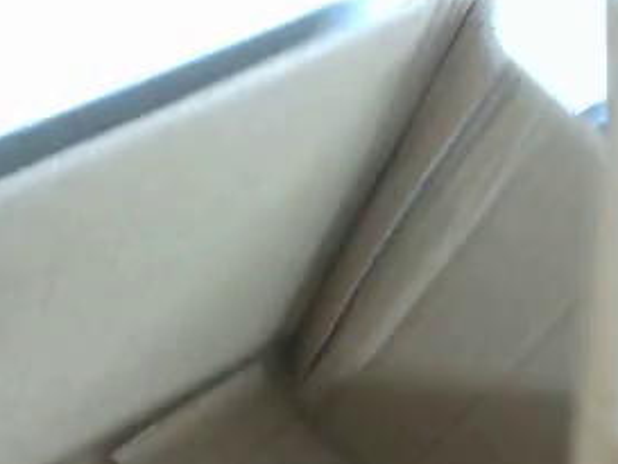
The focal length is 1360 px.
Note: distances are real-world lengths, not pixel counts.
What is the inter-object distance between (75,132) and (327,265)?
0.508ft

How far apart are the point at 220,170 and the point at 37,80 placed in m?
0.066

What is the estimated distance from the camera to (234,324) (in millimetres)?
478

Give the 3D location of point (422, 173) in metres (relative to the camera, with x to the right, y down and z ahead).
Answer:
(0.037, -0.019, 0.454)

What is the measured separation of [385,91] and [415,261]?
6.9cm

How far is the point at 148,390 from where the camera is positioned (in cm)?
46.6

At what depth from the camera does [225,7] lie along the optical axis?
37.9cm

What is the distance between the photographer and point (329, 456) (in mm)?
514

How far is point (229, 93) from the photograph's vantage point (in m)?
0.358

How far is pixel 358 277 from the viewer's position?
488 mm

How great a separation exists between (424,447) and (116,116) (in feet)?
0.607

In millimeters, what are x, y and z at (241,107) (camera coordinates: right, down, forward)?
(-18, -33, 365)

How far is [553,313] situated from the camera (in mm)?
439

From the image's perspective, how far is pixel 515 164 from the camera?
0.431m

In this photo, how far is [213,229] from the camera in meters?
0.409

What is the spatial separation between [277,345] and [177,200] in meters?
0.160

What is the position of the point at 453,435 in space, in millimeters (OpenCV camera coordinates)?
(50, 71, 480)
